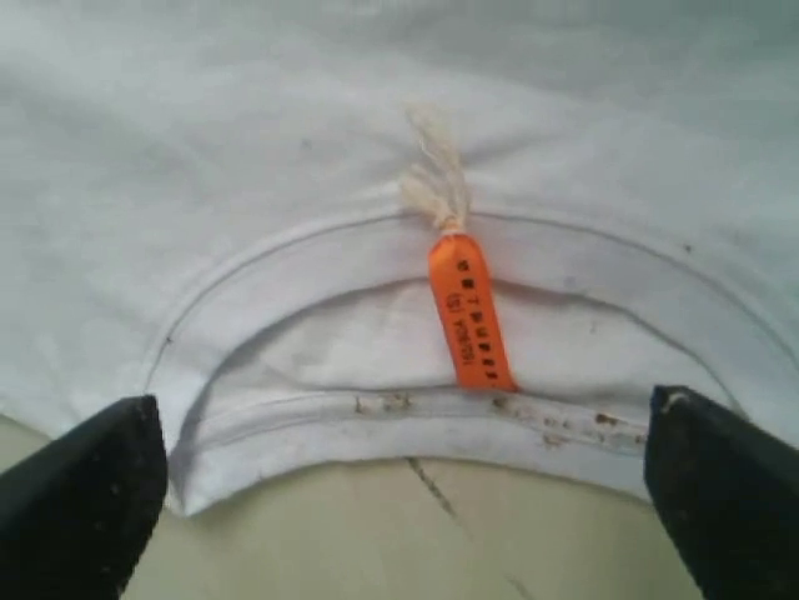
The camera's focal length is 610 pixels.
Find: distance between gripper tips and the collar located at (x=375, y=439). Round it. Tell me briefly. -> My estimate: 6 cm.
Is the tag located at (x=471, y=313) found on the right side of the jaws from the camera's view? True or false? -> True
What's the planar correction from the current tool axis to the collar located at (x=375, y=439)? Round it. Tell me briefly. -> You'd move 1 cm left and 4 cm down.
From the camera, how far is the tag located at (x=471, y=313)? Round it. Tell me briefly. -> 14 cm from the camera.
